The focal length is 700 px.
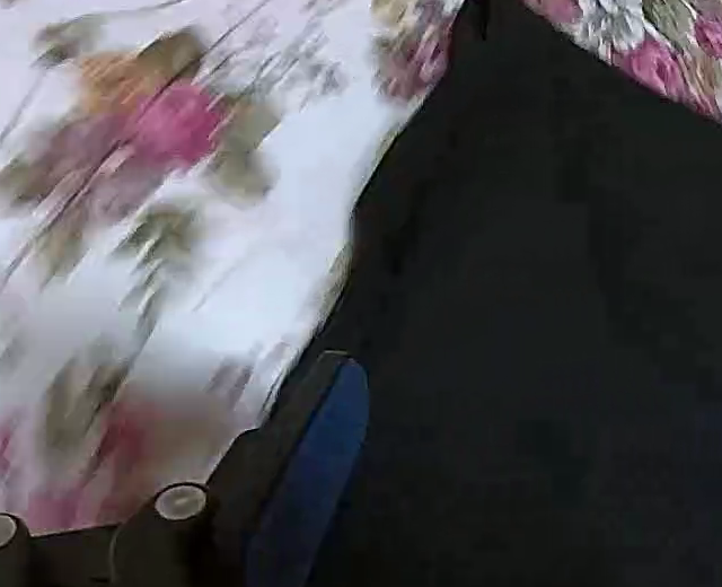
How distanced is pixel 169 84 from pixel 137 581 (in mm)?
193

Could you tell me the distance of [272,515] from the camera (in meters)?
0.085

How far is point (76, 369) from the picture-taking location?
19.9cm

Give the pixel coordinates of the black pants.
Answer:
[627, 295]

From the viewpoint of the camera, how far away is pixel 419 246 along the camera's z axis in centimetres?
24.2

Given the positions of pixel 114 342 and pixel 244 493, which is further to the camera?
pixel 114 342

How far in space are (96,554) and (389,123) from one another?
0.660ft

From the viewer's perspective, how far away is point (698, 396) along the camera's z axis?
0.244 meters

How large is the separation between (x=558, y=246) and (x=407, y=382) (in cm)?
7.8

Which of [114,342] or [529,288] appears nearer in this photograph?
[114,342]

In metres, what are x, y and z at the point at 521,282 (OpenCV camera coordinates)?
(0.057, -0.004, 0.244)

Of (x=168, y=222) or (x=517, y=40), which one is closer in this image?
(x=168, y=222)

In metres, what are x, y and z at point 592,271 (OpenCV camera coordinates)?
(0.087, -0.007, 0.251)

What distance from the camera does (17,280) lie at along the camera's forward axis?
19.8 centimetres

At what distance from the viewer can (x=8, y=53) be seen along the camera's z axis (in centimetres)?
21.0

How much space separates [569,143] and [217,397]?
165 mm

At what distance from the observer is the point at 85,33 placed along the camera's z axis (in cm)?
22.3

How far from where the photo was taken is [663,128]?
0.279 m
